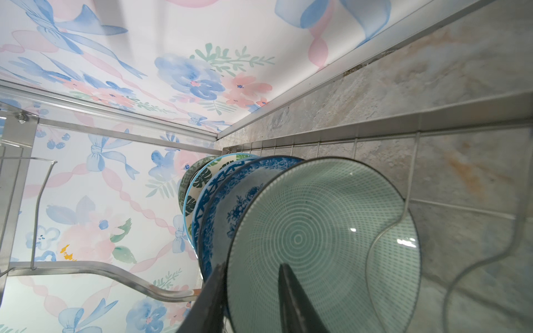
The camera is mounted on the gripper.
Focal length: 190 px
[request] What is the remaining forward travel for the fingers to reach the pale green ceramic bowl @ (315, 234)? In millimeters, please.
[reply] Around 24 millimeters forward.
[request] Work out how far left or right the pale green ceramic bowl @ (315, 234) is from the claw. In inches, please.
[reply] Approximately 1.6 inches to the right.
